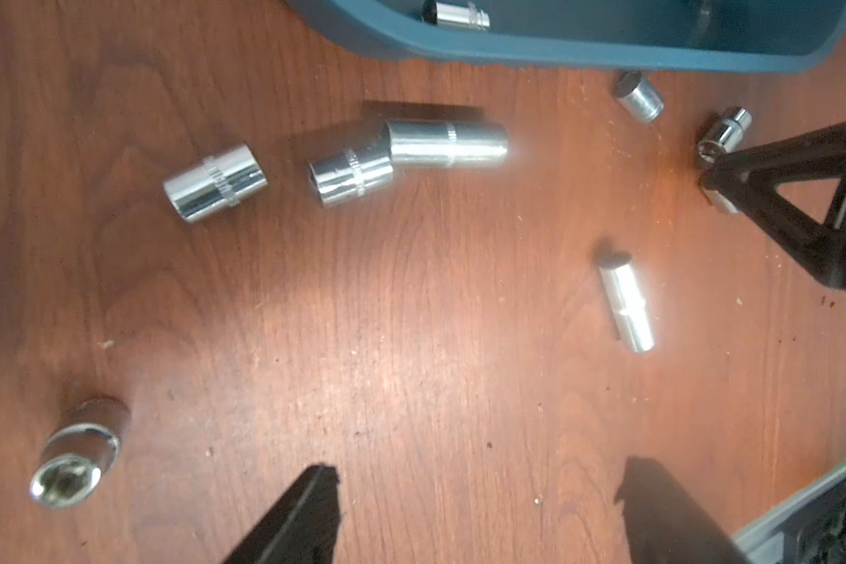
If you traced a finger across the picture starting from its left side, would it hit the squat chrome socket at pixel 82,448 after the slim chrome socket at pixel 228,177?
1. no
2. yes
1. no
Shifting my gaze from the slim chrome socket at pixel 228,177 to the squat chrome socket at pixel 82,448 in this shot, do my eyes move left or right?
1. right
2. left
2. left
